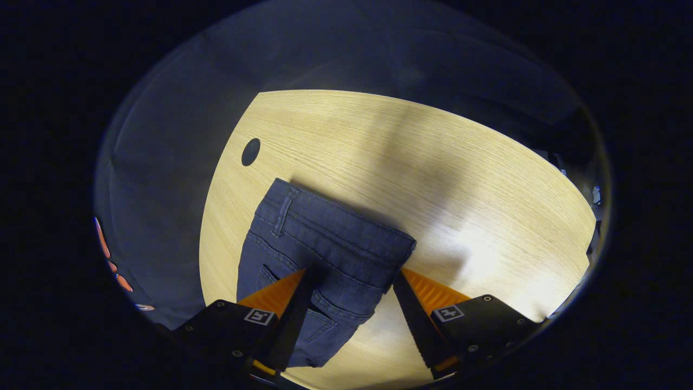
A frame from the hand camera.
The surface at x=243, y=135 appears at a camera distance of 0.304 metres.
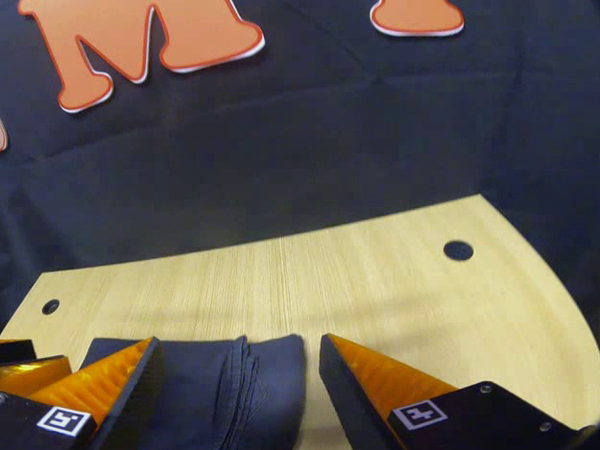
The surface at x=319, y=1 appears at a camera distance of 0.324 metres.
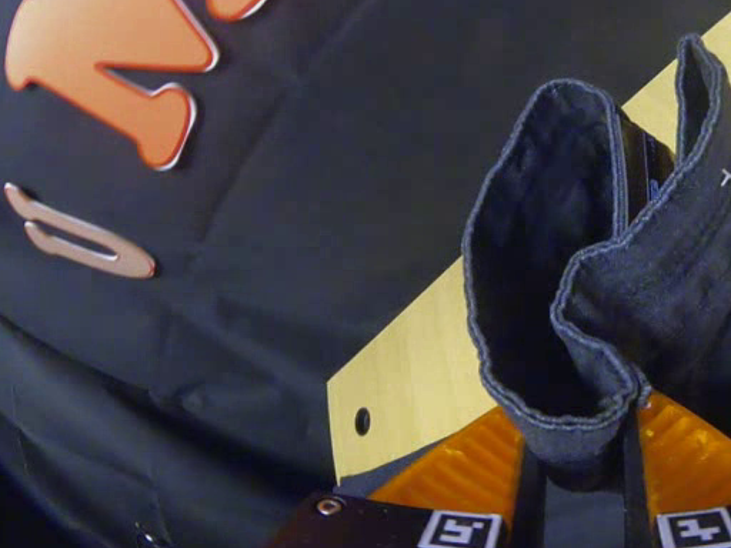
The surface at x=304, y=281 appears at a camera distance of 0.655 metres.
